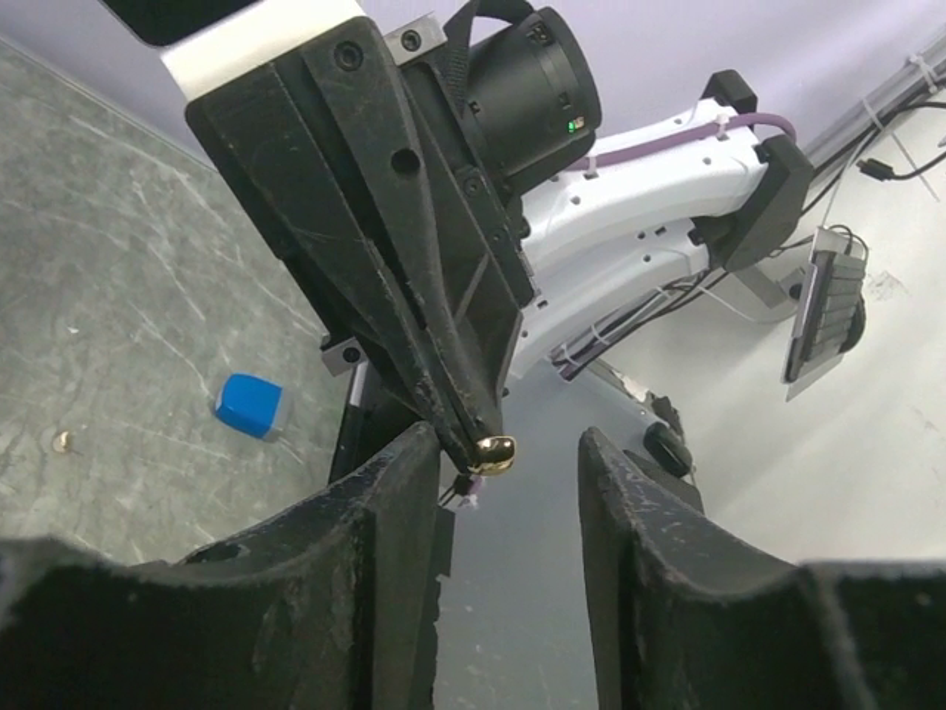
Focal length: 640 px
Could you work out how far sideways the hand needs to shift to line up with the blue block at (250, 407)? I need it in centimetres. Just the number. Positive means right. -22
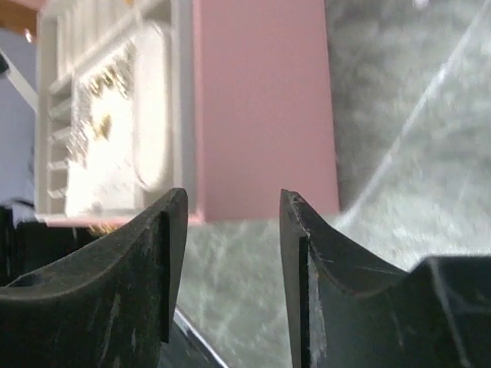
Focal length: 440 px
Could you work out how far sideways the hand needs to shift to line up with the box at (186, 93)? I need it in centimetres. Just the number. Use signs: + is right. -2
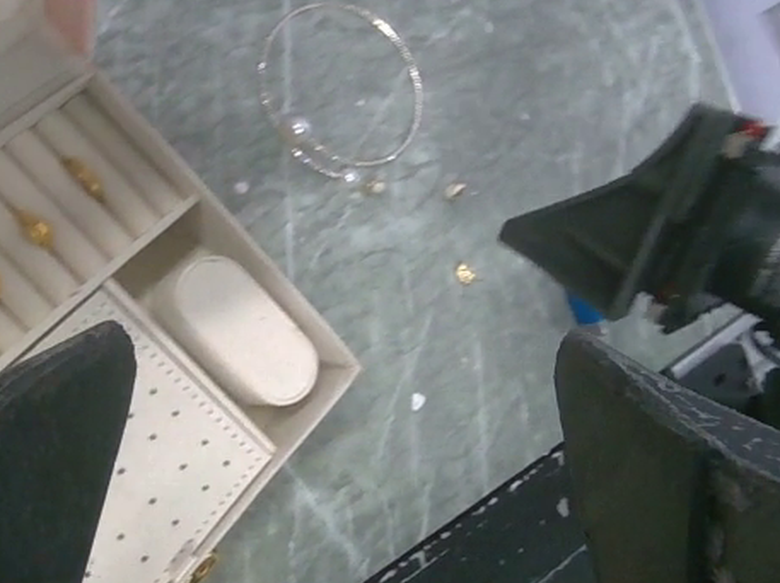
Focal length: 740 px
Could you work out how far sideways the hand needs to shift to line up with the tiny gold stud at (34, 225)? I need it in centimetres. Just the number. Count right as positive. -12
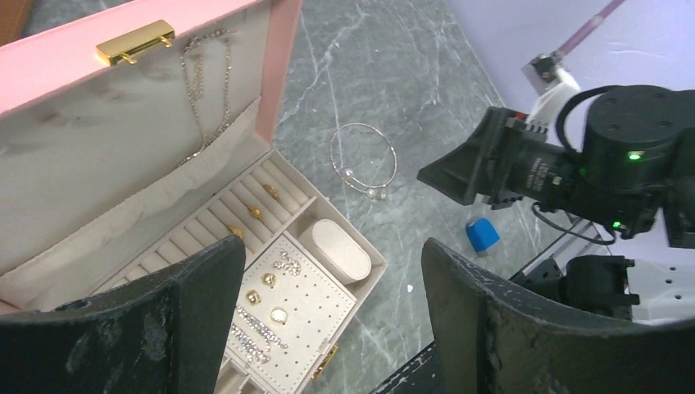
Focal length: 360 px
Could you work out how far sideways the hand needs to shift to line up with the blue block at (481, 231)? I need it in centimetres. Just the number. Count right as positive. 21
